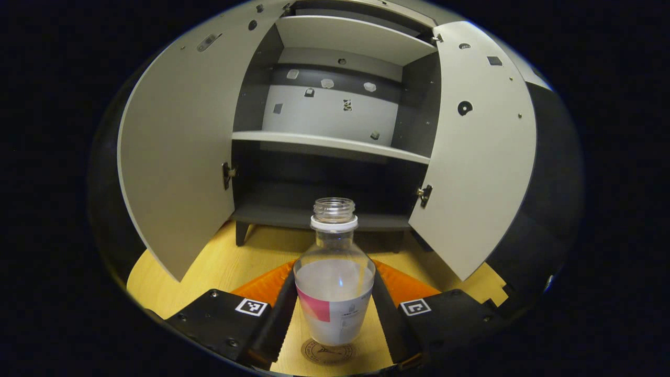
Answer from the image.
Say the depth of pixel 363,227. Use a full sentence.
Pixel 363,227 appears at a camera distance of 13.4 in.

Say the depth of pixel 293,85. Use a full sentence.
Pixel 293,85 appears at a camera distance of 18.1 in.

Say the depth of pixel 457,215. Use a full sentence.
Pixel 457,215 appears at a camera distance of 9.4 in.

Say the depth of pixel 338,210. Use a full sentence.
Pixel 338,210 appears at a camera distance of 4.0 in.

